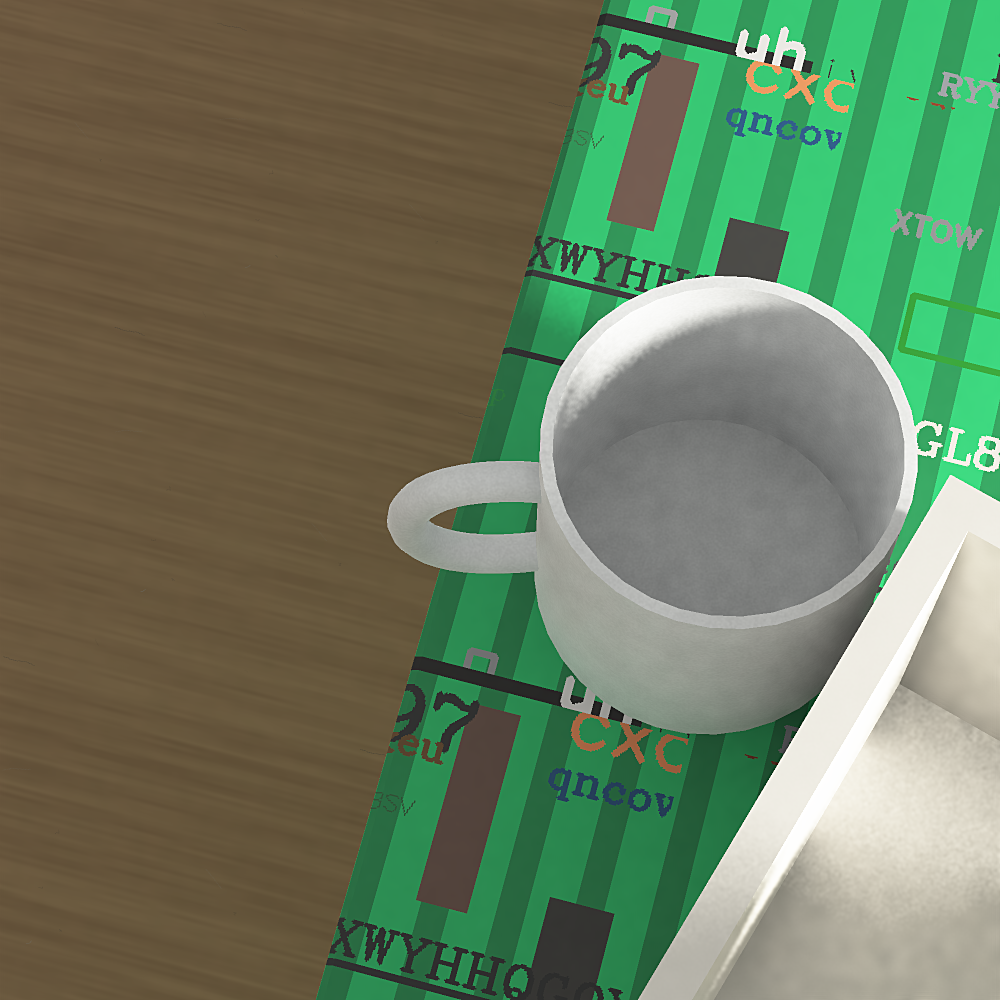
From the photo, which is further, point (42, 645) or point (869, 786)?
point (42, 645)

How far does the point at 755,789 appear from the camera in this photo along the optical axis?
75.8 centimetres

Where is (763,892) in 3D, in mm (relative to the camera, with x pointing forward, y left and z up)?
(666, -59, -87)

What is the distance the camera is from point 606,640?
2.360ft

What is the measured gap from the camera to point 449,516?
1489 millimetres

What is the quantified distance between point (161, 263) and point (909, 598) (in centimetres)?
93.7

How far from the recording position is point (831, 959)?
0.739 meters

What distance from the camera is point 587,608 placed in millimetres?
710

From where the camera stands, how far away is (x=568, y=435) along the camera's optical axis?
29.11 inches

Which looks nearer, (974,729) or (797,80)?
(974,729)

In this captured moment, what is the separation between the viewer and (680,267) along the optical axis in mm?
807

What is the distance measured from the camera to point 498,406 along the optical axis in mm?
793

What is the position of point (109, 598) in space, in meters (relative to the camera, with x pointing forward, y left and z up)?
(1.474, 0.192, -0.049)

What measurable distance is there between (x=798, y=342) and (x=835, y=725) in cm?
12.4

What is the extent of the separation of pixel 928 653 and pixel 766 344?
0.281ft

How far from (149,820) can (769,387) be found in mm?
740

